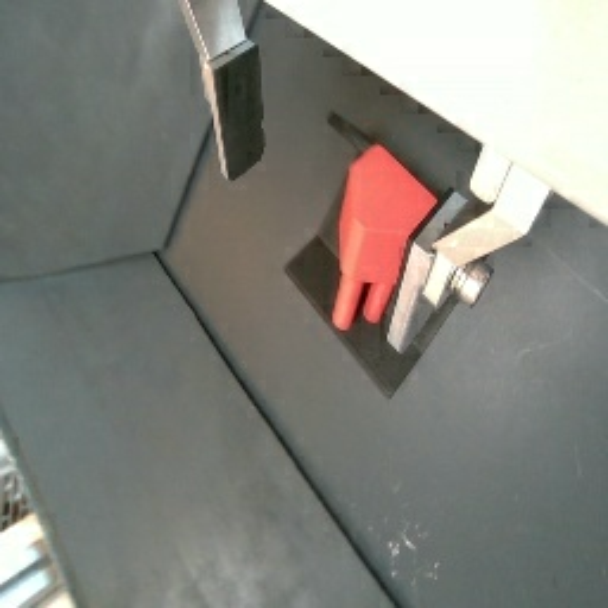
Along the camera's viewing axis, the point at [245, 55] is 5.4 inches out.
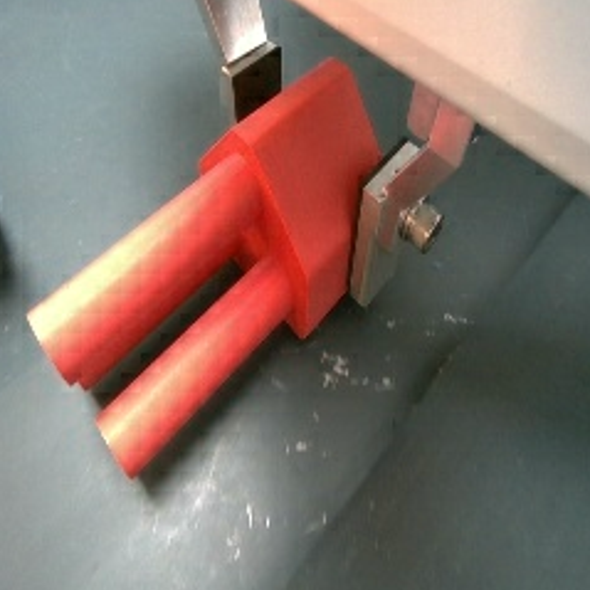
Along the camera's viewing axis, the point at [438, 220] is 4.3 inches out.
